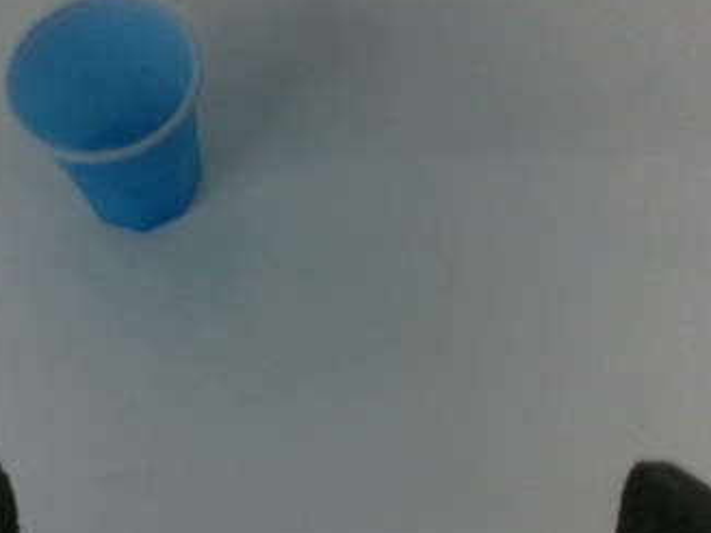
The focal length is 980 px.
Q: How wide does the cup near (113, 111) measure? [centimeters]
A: 8.5
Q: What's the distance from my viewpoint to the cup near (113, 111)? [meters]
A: 0.385
